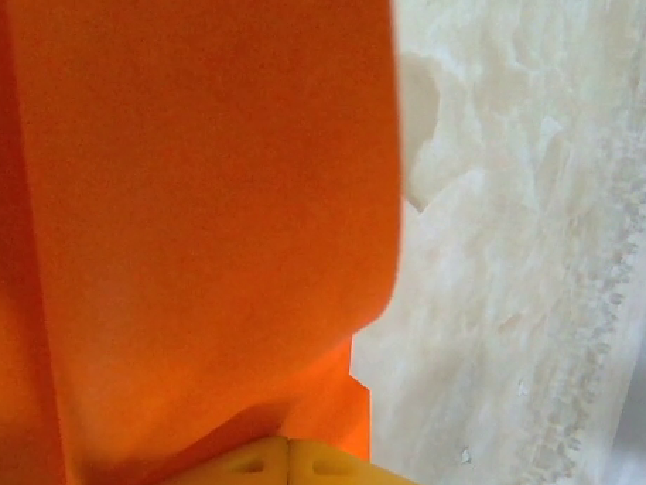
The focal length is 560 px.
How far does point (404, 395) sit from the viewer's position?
0.135 metres

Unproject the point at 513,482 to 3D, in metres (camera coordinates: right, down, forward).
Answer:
(0.086, 0.109, 0.253)

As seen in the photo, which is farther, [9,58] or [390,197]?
[390,197]

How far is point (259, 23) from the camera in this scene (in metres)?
0.069

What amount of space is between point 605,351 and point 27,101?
418mm

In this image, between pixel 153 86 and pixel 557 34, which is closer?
pixel 153 86

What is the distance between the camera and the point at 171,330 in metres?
0.069

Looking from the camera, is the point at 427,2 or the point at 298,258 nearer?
the point at 298,258

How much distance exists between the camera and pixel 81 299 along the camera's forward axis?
5.9 cm

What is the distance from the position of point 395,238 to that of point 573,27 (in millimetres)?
112

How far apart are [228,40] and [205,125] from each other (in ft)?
0.034

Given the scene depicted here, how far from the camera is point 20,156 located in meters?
0.053

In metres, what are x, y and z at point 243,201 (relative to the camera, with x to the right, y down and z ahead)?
(-0.011, -0.005, 0.074)

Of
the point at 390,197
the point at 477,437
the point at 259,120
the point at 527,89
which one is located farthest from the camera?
the point at 477,437

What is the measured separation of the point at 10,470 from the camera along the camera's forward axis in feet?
0.189

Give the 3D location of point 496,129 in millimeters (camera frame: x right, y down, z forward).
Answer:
(44, -28, 144)

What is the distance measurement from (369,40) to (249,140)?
29mm

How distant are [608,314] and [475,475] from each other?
20.7 centimetres

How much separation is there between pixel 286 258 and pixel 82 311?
0.102 ft

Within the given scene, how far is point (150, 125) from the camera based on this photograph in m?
0.061

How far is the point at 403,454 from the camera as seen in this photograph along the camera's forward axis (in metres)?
0.142

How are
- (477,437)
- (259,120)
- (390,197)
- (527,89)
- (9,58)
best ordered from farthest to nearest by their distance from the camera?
(477,437)
(527,89)
(390,197)
(259,120)
(9,58)

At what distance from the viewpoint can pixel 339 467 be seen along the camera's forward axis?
0.262 feet
